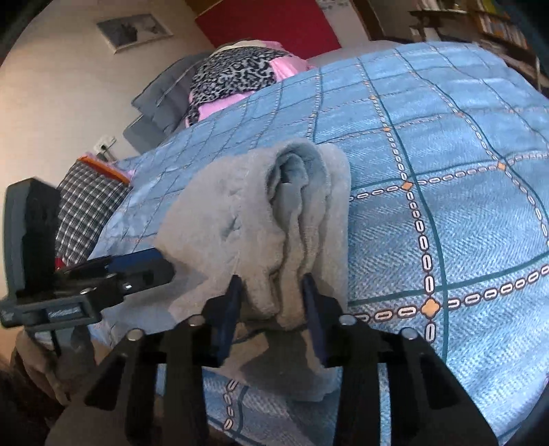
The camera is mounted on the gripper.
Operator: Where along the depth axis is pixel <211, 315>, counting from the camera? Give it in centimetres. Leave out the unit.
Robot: 8.4
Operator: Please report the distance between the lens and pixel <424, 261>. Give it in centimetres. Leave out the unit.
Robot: 11.5
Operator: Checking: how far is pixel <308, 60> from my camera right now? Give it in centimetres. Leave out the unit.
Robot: 180.8
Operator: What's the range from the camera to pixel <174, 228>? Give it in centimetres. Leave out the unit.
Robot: 22.8
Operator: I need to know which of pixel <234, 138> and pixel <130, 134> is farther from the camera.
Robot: pixel <130, 134>
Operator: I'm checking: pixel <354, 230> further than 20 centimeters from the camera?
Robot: no
